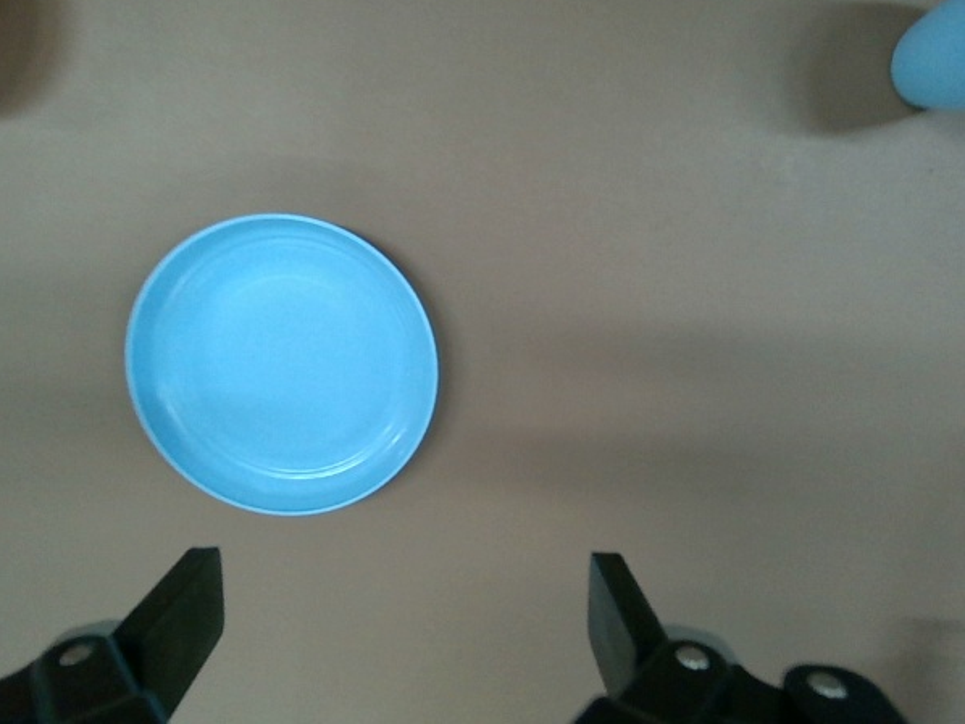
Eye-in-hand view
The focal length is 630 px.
How far are the tips of the gripper jaws from the blue plate seen at x=281, y=365? Roughly is fine. 27 centimetres.
